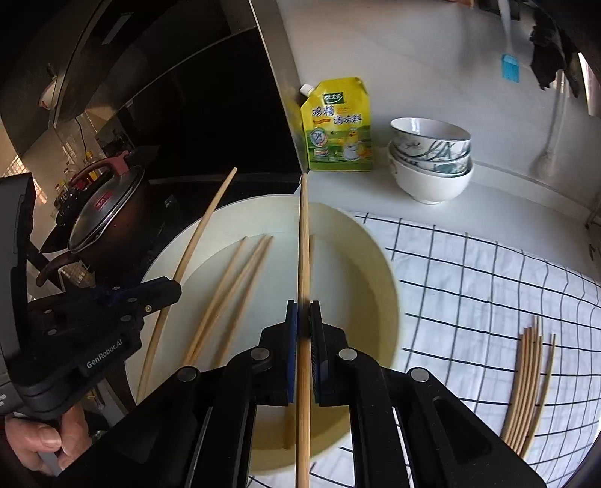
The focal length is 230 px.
Prompt: How far is the spot at pixel 231,375 from where the picture was taken? Round it.
Response: approx. 3 in

Prompt: Does the camera see the spot at pixel 466,222 from a shorter distance than the spot at pixel 449,313? Reply YES or NO.
Response: NO

Prompt: Looking at this photo, is the spot at pixel 236,156 or the spot at pixel 441,94 farther from where the picture was taken?
Response: the spot at pixel 236,156

Prompt: I'd like the distance from the camera to the spot at pixel 122,308. Round it.
Response: approx. 4 in

Prompt: How far apart are the spot at pixel 122,308 and the spot at pixel 289,253 in real space, point to point? Round it.
Response: approx. 8 in

Prompt: Distance, the spot at pixel 236,156 to the spot at pixel 466,222? Round it.
Response: approx. 17 in

